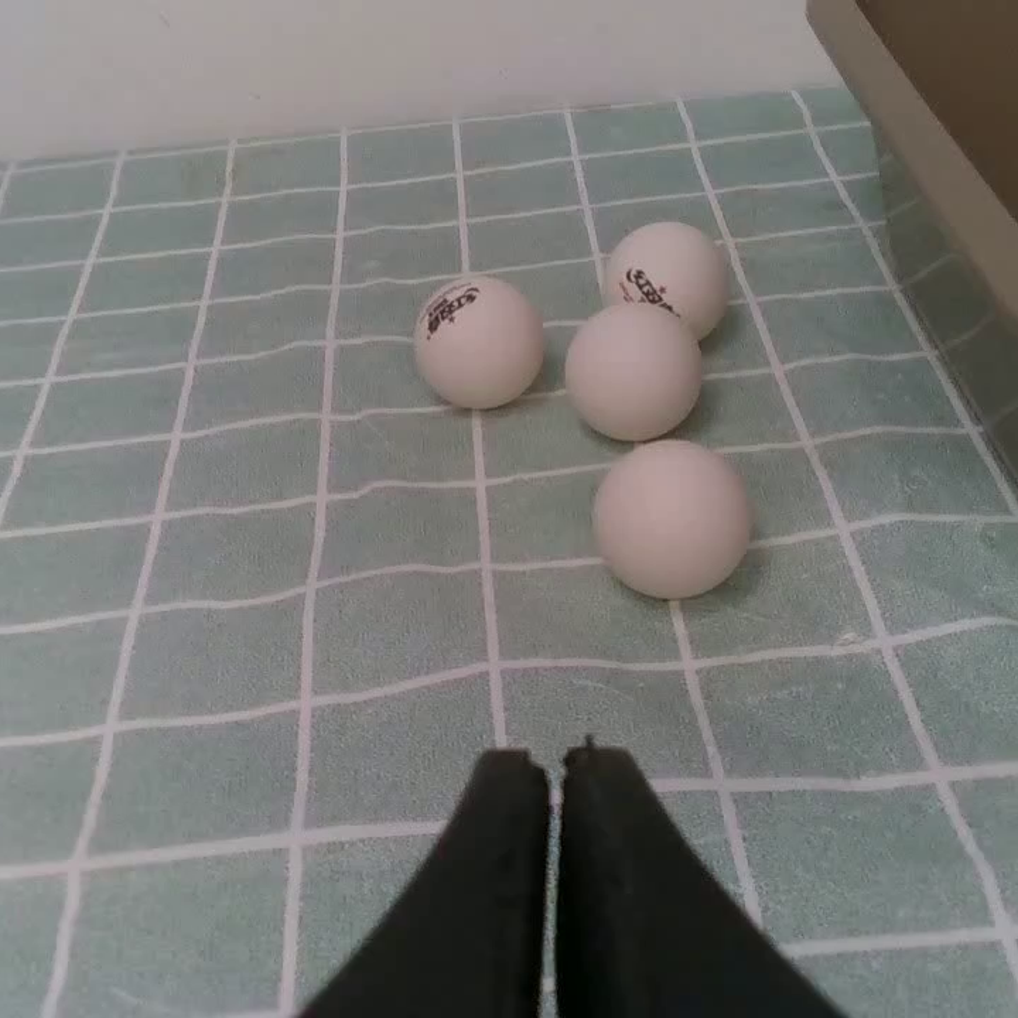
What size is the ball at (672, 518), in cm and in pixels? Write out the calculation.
Physical size: about 3.9 cm
Endpoints: (596, 544), (747, 494)
Size in the image = sqrt((747 - 596)^2 + (544 - 494)^2) = 159 px
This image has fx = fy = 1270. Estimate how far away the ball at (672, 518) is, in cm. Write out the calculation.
Depth = focal length * physical size / size in the image = 1270 * 3.9 / 159 = 31.2 cm
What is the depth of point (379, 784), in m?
0.290
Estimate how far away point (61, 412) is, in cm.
41.1
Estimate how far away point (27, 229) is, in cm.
50.6
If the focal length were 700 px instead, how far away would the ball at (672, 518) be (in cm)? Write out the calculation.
Depth = focal length * physical size / size in the image = 700 * 3.9 / 159 = 17.2 cm
